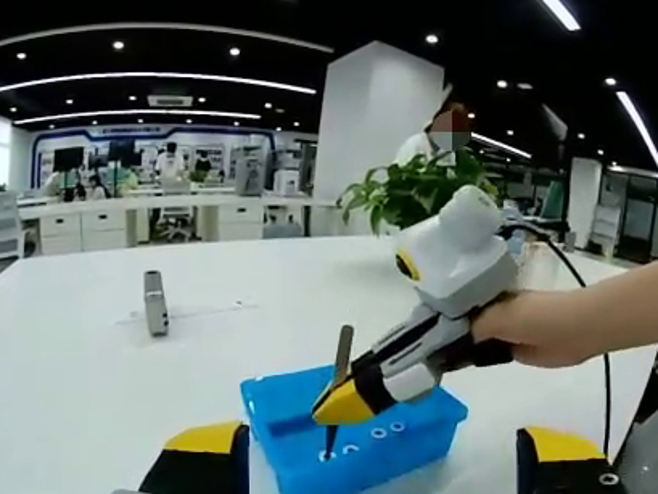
The container seen at <409, 440> is how far from the camera, in centimetres? 22.8 cm
What distance is the tweezers seen at <340, 359> from the camera at, in centimetres? 24.2 cm
Check whether the distance from the camera to pixel <629, 432> is below 10 cm. (yes/no) no
How far away does pixel <248, 324> sit from the point where this was shot, in centimetres? 52.1 cm
Depth check: is pixel <303, 42> in front of pixel <147, 86> from the camera's point of view? (yes/no) yes
What is the distance between the camera and pixel <235, 230>, in centimetres? 268.3 cm
I want to know how far the tweezers seen at <340, 359> is from the container seen at <409, 440>. (Unit: centimetres) 8.5 cm
